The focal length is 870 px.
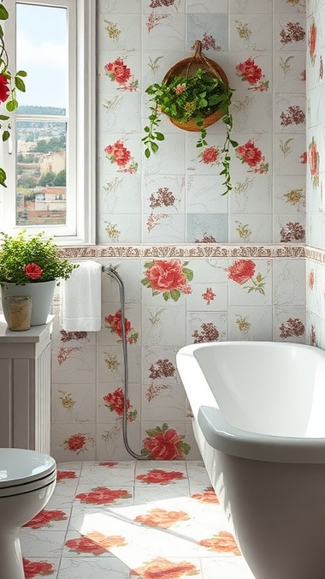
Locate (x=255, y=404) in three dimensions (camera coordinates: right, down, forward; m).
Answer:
(0.42, 0.52, 3.97)

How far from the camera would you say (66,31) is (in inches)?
168

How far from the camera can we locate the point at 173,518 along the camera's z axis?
3.62m

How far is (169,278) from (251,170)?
674 mm

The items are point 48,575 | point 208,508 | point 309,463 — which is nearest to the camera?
point 309,463

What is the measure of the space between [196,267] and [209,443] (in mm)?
1728

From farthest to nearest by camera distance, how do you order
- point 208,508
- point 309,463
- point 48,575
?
point 208,508
point 48,575
point 309,463

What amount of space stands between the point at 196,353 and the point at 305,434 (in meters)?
0.61

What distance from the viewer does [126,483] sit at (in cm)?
404

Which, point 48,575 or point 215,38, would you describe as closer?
point 48,575

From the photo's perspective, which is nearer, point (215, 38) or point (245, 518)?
point (245, 518)

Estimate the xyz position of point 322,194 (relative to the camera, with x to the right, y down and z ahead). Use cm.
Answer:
(74, -44, 398)

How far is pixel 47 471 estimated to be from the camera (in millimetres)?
2723

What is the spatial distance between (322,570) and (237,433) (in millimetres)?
489

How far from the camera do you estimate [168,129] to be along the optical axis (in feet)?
14.0

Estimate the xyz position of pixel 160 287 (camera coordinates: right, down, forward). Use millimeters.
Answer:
(-10, -11, 4305)

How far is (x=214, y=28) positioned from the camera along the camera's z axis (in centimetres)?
422

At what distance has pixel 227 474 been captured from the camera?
8.52 ft

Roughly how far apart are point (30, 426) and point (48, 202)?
1.41 m

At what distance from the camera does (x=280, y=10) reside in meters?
4.22

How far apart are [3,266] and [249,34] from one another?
5.74ft

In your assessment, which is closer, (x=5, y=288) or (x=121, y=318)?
(x=5, y=288)

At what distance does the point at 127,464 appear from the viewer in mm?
4321
